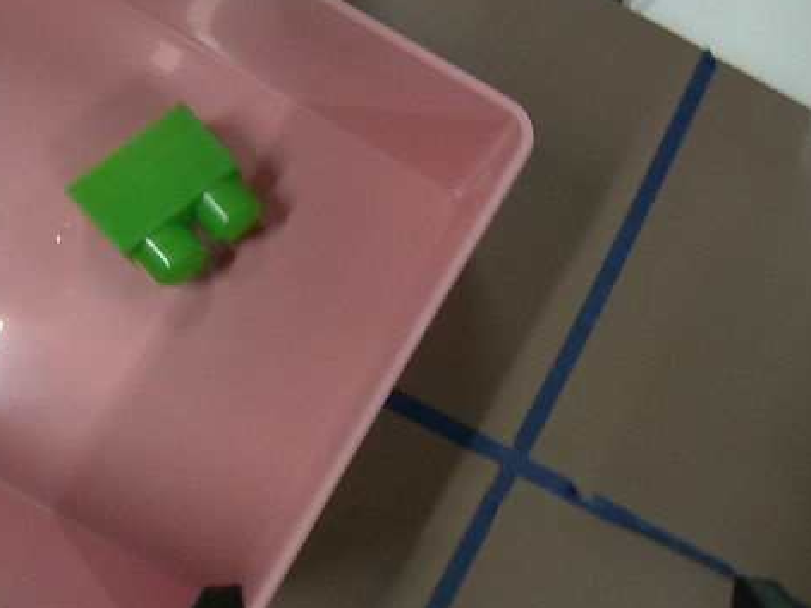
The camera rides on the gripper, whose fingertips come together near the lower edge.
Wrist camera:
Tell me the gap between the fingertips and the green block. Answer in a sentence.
I'd put it at 24.5 centimetres.
